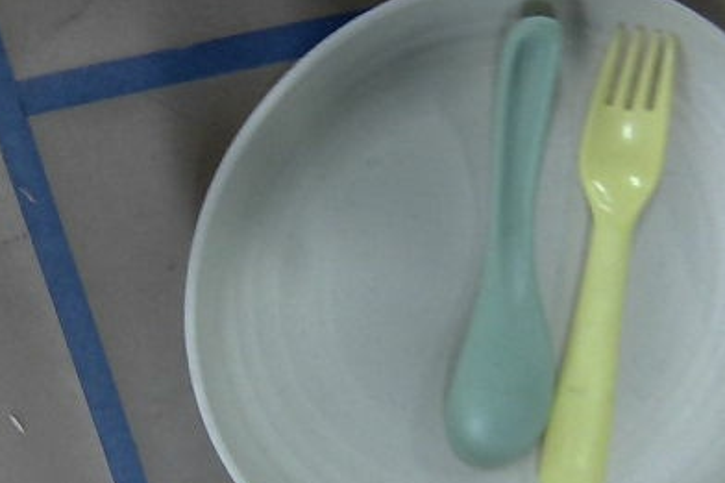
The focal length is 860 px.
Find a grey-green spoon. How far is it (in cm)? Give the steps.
Location: (502, 383)
Endpoints: (489, 465), (557, 22)
Size in the image = sqrt((557 - 489)^2 + (465 - 22)^2) = 448 px
Actual size: about 14.6 cm
Distance from the camera = focal length * actual size / size in the image = 860 * 14.6 / 448 = 28.0 cm
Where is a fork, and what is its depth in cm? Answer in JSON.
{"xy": [620, 158], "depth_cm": 26.0}
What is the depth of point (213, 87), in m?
0.25
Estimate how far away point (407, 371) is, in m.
0.29
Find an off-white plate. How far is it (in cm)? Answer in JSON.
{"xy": [337, 248], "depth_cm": 26.9}
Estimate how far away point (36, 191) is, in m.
0.25
